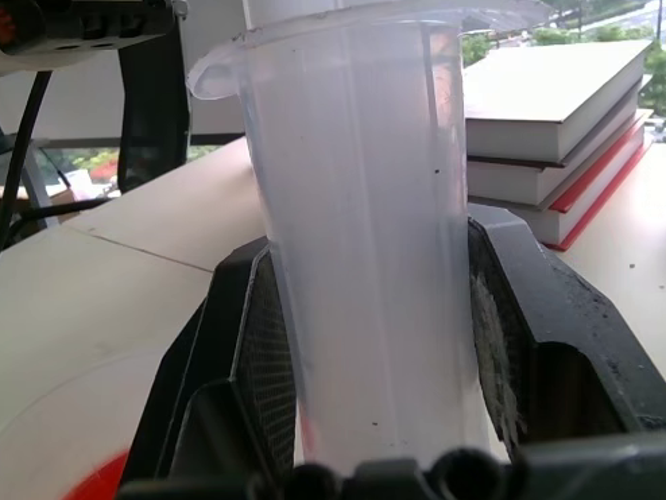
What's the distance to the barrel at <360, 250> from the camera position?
about 0.083 metres

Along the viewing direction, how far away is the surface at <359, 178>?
about 0.080 metres

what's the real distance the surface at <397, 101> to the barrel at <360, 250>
about 0.023 metres

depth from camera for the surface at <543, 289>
about 0.070 metres

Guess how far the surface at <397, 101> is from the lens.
about 0.077 metres

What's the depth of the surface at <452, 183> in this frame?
about 0.082 metres

